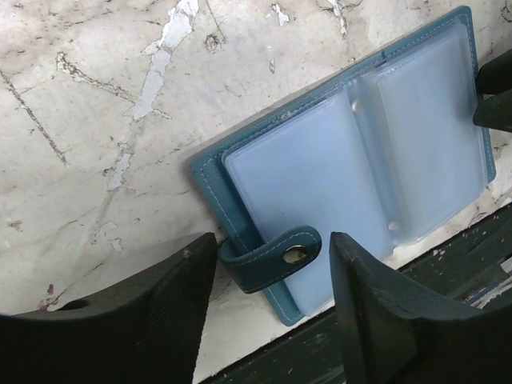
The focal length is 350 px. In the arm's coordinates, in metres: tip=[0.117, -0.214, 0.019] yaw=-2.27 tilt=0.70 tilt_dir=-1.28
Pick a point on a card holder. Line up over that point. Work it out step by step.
Card holder: at (362, 162)
Going straight down, the gripper lands at: (272, 239)
Offset right in the picture ≈ 0.049 m
Offset up in the picture ≈ 0.029 m
Picture right, in the arm's axes = (cos(yaw), sin(yaw)) = (cos(-2.27), sin(-2.27)) = (-0.644, -0.765)
Picture up, in the arm's axes = (-sin(yaw), cos(yaw)) = (0.765, -0.644)
Move = offset right * picture right + offset up * picture up = 0.049 * (-0.644, -0.765) + 0.029 * (0.765, -0.644) = (-0.009, -0.056) m
Goal = tip + move = (0.117, -0.214) + (-0.009, -0.056) = (0.108, -0.270) m
Distance to move = sqrt((-0.009)^2 + (-0.056)^2) = 0.057 m
Already lined up (within 0.02 m)? 0.057 >= 0.02, so no
